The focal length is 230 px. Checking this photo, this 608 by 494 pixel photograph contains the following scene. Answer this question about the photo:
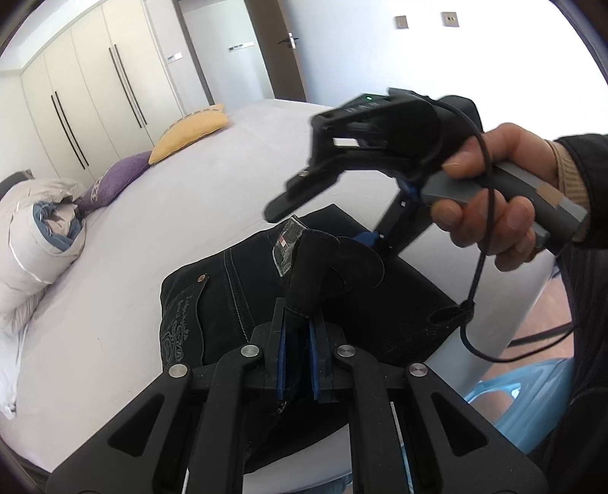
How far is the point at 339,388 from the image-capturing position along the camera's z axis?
0.064 m

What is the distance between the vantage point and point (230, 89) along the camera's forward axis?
9.331 ft

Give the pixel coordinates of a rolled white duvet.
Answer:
(34, 243)

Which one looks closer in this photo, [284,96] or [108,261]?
[108,261]

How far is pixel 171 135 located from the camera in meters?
0.910

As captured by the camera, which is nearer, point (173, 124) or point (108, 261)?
point (108, 261)

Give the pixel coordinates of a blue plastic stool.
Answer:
[524, 398]

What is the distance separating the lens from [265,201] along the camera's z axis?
40.4cm

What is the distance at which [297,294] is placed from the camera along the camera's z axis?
10.3 cm

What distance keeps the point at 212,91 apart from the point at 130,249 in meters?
3.312

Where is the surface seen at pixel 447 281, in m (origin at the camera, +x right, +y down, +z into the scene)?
(0.156, 0.034, 0.211)

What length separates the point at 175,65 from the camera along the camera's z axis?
1.930 m

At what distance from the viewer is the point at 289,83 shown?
2.322m

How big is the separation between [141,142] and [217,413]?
2713 mm

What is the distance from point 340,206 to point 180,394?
12.51 inches

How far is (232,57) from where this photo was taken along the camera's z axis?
251.0 centimetres

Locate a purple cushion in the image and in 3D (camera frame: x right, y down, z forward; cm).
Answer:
(113, 182), at (-80.8, -29.0, 76.8)

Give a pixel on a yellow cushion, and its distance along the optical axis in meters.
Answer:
(189, 133), 0.917 meters

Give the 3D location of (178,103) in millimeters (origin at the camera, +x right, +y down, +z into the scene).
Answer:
(-1254, -1522, 1893)

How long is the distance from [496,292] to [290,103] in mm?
1136

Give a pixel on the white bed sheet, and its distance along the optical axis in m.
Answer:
(171,205), 0.518 m

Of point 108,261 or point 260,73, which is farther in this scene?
point 260,73
